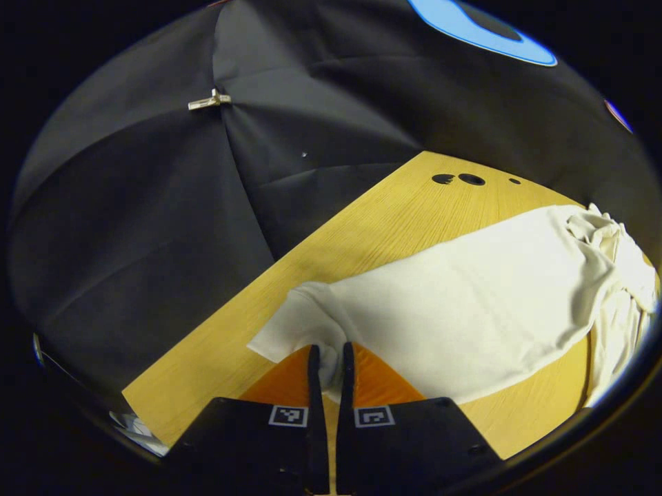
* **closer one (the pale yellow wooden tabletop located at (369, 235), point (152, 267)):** The pale yellow wooden tabletop located at (369, 235).
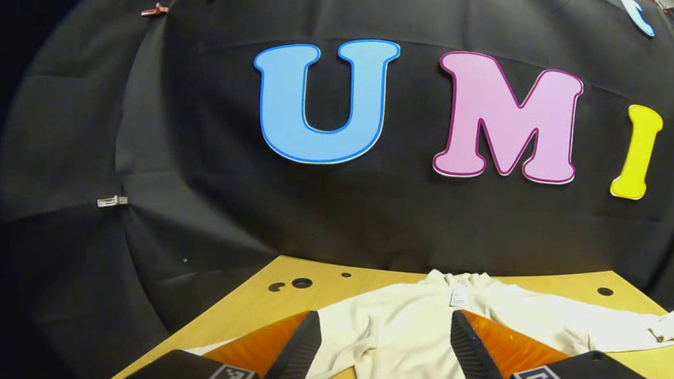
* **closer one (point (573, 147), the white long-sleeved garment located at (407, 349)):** The white long-sleeved garment located at (407, 349).
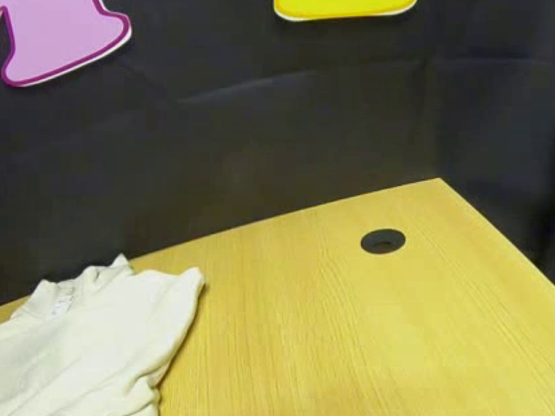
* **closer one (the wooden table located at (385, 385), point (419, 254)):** The wooden table located at (385, 385).
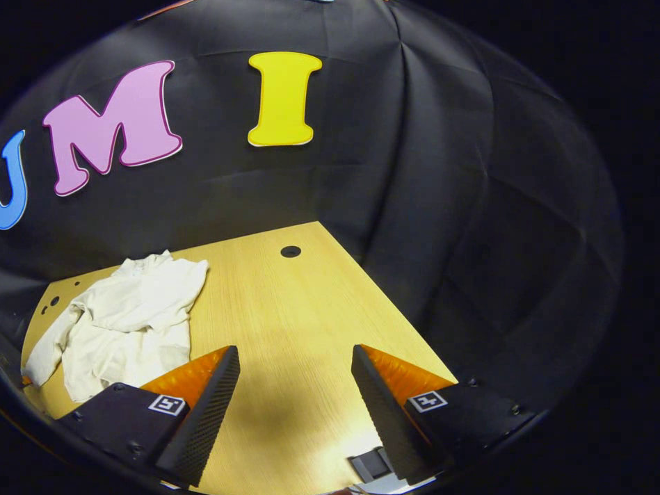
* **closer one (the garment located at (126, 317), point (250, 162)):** The garment located at (126, 317).
